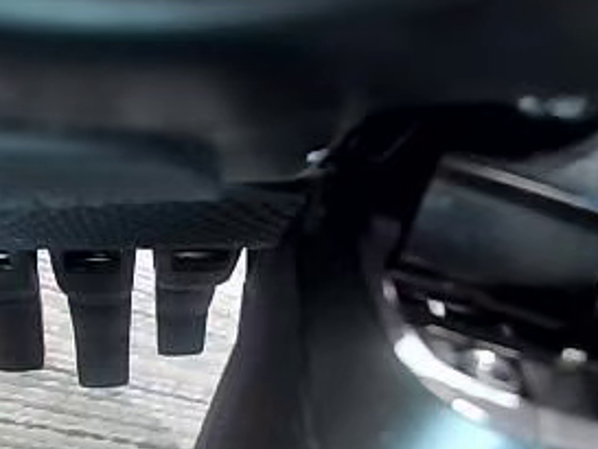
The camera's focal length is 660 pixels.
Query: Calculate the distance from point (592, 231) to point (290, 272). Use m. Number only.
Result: 0.026
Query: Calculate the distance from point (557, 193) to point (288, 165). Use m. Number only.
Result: 0.022
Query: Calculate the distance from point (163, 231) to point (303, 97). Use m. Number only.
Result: 0.031
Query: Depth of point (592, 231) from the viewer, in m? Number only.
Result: 0.062
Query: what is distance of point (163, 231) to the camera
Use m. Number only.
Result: 0.081
